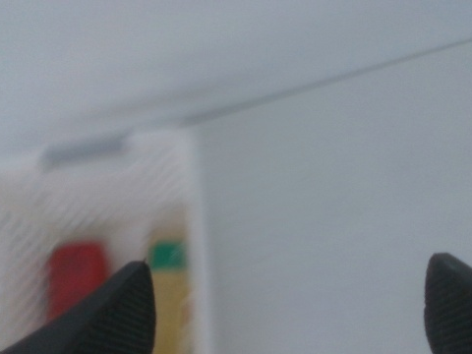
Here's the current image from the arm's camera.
Prompt: If a divider were set up midway between the red can at pixel <76, 275> and the yellow tea bottle at pixel <168, 294>, which compartment would the yellow tea bottle at pixel <168, 294> end up in, from the camera's view: left or right?
Response: right

Prompt: Packing a shelf left to right in the order shown in the photo, does the red can at pixel <76, 275> go in after or before the yellow tea bottle at pixel <168, 294>?
Response: before

